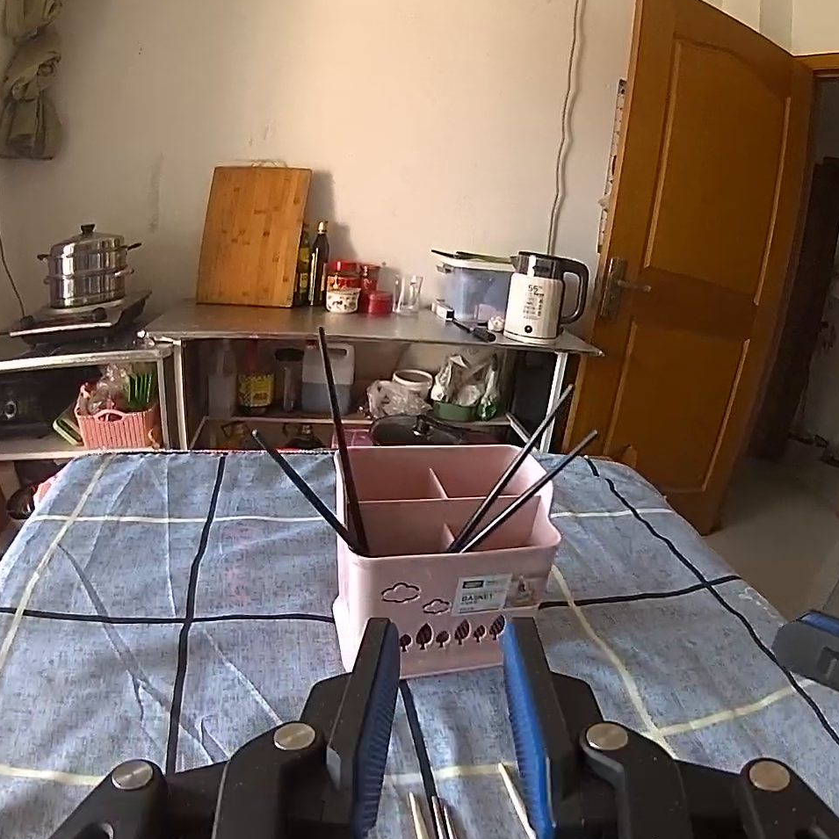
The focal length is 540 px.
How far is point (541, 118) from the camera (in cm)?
146.3
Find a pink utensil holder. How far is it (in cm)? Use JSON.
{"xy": [450, 606], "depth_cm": 36.3}
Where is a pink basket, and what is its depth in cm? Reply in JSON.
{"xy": [108, 428], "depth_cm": 116.0}
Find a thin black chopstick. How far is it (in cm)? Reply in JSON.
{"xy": [464, 543], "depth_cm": 35.0}
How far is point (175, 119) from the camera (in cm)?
119.2
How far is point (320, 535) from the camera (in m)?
0.514
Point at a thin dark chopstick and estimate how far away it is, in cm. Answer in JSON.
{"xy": [347, 475], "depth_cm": 34.7}
